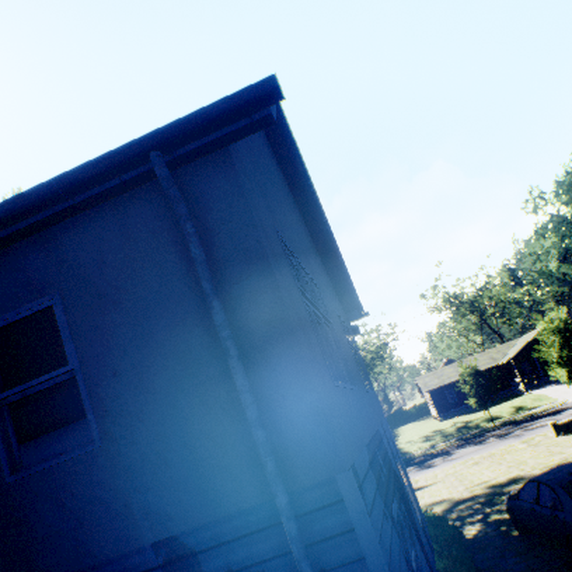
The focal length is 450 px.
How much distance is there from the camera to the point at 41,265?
485cm

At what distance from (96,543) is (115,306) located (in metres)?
2.20

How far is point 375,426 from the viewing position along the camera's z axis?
809 cm

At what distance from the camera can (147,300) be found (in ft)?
14.6

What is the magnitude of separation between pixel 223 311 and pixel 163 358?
74 centimetres

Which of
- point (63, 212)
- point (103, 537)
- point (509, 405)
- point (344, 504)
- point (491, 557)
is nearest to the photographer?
point (344, 504)

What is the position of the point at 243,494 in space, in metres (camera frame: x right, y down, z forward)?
(-0.37, 1.83, 3.79)

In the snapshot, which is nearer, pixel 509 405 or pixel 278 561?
pixel 278 561

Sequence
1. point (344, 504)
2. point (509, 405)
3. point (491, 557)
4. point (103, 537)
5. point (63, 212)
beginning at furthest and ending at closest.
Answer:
point (509, 405) > point (491, 557) > point (63, 212) > point (103, 537) > point (344, 504)

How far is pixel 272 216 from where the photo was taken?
5890mm

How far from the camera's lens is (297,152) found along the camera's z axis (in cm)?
1149

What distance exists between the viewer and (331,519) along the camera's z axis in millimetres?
3547

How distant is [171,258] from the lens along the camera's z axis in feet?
14.8

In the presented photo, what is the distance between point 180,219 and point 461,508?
49.4ft

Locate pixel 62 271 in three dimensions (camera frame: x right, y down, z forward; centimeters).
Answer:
(-220, -11, 478)

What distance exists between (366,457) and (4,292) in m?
4.27

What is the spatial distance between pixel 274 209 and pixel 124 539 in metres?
4.31

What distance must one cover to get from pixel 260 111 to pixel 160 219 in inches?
54.6

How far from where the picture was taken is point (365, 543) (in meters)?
3.42

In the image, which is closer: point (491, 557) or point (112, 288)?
point (112, 288)

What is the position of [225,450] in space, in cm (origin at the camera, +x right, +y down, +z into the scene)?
(-54, 148, 392)

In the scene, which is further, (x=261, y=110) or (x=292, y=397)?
(x=261, y=110)

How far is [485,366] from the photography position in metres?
53.5
